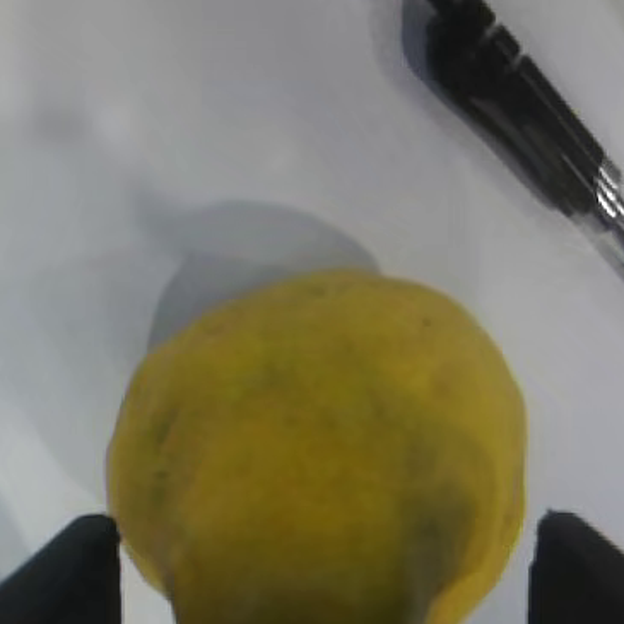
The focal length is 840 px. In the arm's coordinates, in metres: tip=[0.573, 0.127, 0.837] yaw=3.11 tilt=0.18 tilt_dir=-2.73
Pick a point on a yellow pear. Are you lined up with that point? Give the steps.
Yellow pear: pixel (317, 459)
Going straight down, the gripper lands at: (327, 575)
Offset right in the image ≈ -0.003 m
Offset up in the image ≈ 0.021 m
Image right, in the arm's axes = (cos(yaw), sin(yaw)) = (cos(3.11), sin(3.11)) = (-1.000, 0.032)
Image up, in the arm's axes = (-sin(yaw), cos(yaw)) = (-0.032, -1.000)
Move = offset right × image right + offset up × image up = -0.003 × (-1.000, 0.032) + 0.021 × (-0.032, -1.000) = (0.002, -0.021) m
Target = tip + move = (0.573, 0.127) + (0.002, -0.021) = (0.575, 0.106) m
Distance to move = √(0.002² + (-0.021)²) = 0.021 m
Lined up (within 0.02 m)? 0.021 ≥ 0.02, so no
